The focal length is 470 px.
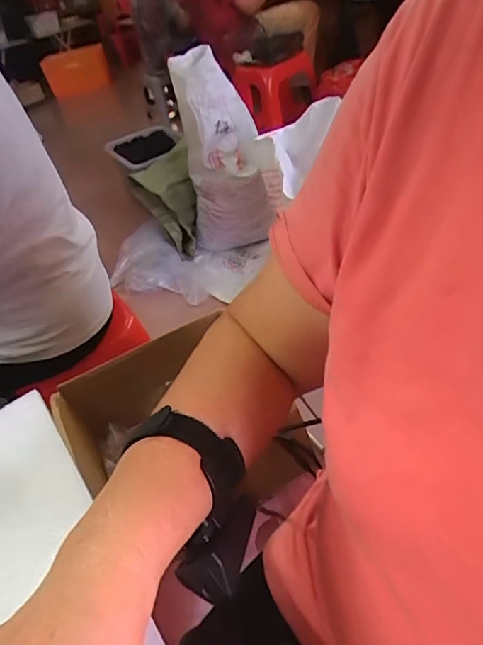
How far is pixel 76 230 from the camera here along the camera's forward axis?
822mm

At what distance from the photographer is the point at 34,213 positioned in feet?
2.326

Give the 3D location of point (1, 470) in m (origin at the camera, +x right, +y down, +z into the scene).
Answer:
(-0.180, 0.110, 0.354)

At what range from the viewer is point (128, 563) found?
216 mm

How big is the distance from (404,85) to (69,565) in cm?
26.5

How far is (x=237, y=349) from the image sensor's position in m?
0.350

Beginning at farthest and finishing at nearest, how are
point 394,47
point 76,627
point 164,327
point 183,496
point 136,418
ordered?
point 164,327 → point 136,418 → point 183,496 → point 394,47 → point 76,627

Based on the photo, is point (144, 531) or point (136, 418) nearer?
point (144, 531)

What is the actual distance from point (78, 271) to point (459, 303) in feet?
2.399

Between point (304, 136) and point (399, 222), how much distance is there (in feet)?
4.231

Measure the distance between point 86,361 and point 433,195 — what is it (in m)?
0.812

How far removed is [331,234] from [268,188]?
3.980 ft

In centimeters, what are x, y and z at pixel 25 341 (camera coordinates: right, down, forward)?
(-35.5, 3.1, 77.9)

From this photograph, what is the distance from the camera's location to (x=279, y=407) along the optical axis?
36.0 centimetres

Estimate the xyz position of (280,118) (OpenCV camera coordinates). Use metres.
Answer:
(0.213, -1.124, 2.614)

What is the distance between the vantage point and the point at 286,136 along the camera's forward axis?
4.520 feet

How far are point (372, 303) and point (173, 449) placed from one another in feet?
0.451

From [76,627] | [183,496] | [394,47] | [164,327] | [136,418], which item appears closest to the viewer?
[76,627]

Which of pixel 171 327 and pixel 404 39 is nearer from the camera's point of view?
pixel 404 39

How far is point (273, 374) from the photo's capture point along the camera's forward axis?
1.163 feet

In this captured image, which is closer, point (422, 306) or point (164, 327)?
point (422, 306)

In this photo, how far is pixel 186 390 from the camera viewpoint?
0.330 meters

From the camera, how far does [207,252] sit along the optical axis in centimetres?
196.1
